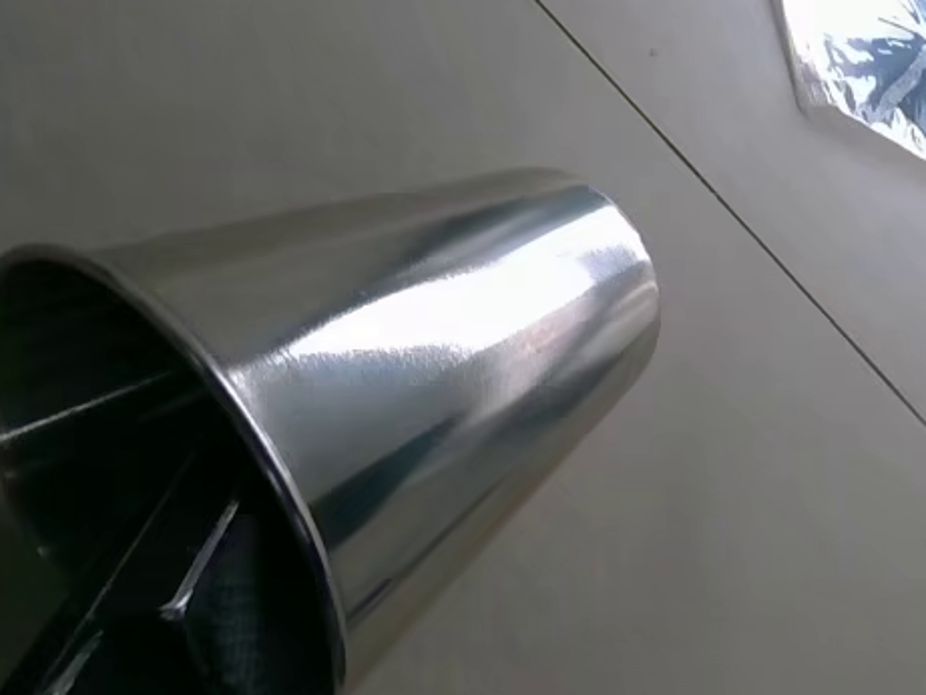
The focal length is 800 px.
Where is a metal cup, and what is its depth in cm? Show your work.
Location: (408, 354)
Endpoints: (296, 212), (366, 664)
Apparent span = sqrt((366 - 296)^2 + (664 - 212)^2) = 457 px
Physical span ≈ 5.0 cm
Depth = focal length * physical span / apparent span = 800 * 5.0 / 457 = 8.8 cm
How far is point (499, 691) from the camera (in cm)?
13.1
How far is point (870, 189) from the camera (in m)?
0.356
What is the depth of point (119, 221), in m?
0.119
